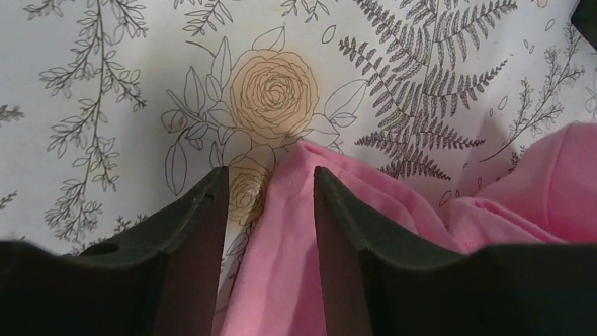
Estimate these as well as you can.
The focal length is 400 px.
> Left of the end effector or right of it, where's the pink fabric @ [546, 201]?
I'm going with right.
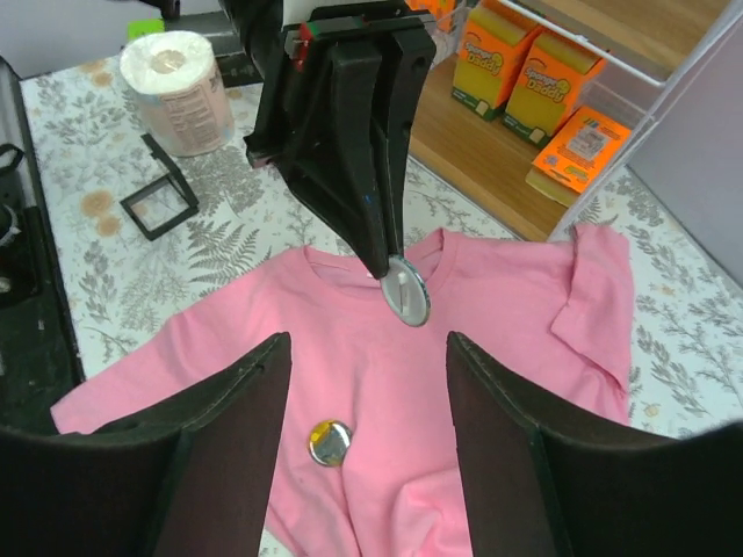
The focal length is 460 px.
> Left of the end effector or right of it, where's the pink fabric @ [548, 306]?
I'm going with right.
